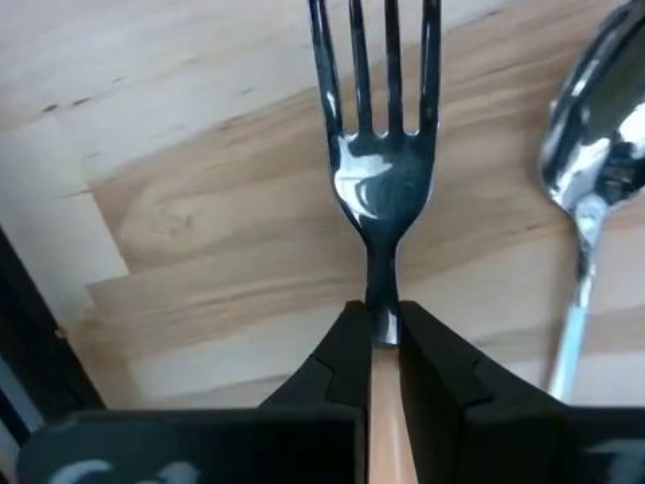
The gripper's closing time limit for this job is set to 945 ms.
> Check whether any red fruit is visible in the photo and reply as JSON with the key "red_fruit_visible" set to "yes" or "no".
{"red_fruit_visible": "no"}
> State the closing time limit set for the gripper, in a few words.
945 ms
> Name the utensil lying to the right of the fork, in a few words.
a shiny metal spoon
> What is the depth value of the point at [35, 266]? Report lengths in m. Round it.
Looks like 0.14 m.
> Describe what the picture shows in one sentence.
A black gripper is positioned around the neck of a shiny metal fork over a light wooden surface, with a spoon to the right.
